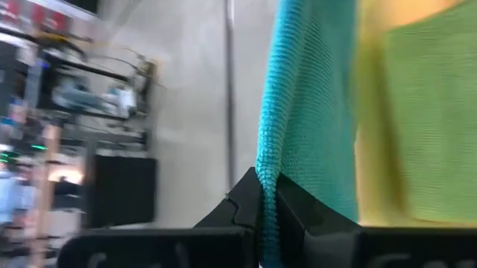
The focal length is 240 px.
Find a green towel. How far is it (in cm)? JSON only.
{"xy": [431, 45], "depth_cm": 18.8}
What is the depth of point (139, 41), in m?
3.068
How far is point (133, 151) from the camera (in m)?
2.672
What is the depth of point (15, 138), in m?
2.304
